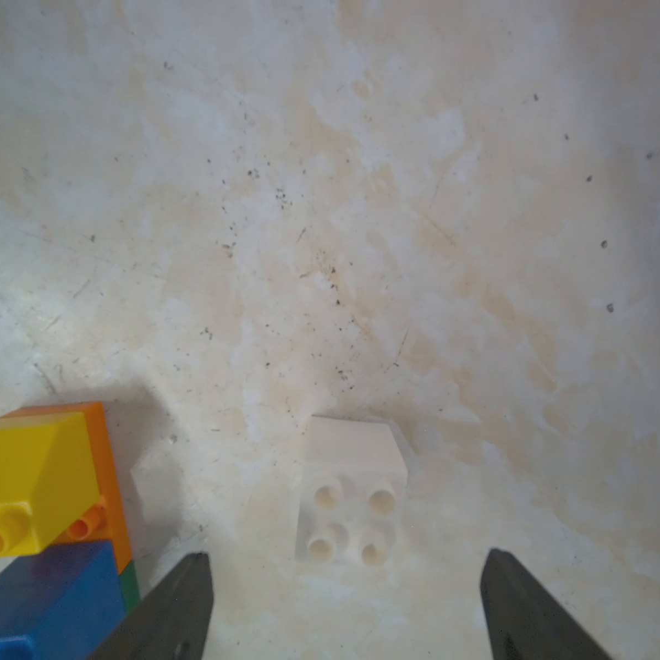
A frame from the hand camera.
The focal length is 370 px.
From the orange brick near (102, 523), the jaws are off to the right as seen in the photo.
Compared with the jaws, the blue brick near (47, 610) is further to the left in the image.
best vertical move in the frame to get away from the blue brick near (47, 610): up
